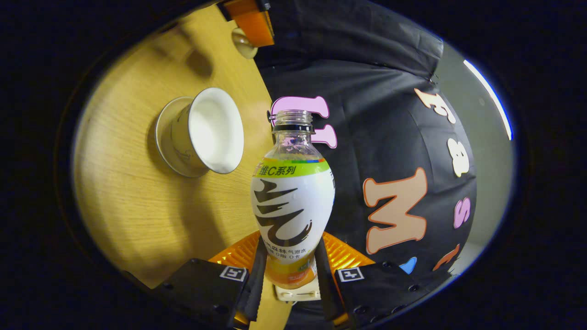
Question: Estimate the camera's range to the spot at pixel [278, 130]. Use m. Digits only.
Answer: 0.090

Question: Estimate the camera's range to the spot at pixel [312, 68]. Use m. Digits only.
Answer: 0.610

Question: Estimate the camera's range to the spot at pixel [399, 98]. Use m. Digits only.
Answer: 0.562

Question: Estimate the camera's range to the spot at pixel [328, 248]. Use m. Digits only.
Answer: 0.094

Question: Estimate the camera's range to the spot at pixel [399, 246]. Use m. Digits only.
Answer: 0.406

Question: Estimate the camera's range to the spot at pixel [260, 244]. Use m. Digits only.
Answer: 0.098

